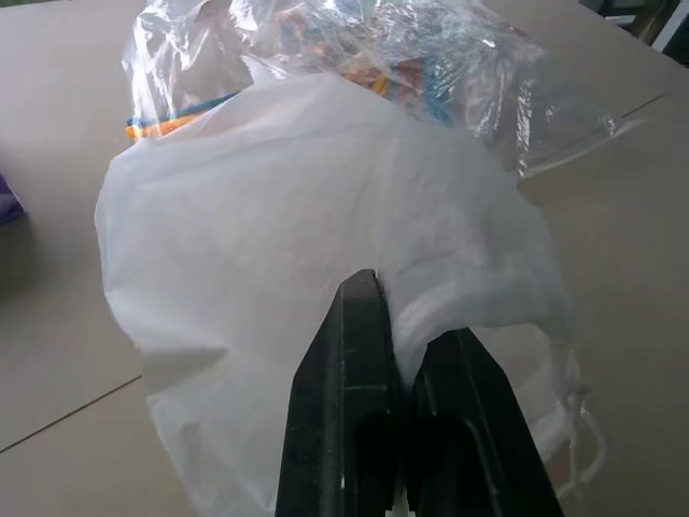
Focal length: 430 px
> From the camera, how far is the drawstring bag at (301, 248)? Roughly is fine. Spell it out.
Twelve centimetres
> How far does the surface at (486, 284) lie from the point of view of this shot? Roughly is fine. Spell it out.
Seven centimetres
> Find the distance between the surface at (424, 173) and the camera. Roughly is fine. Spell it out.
Ten centimetres
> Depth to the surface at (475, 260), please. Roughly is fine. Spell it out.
Seven centimetres
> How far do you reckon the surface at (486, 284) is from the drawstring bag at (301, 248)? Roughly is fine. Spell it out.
Six centimetres
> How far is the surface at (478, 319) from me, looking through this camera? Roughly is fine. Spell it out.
Seven centimetres
